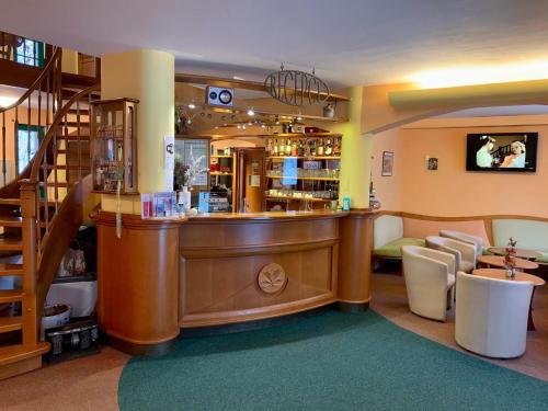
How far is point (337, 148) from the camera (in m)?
6.49
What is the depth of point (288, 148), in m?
7.23
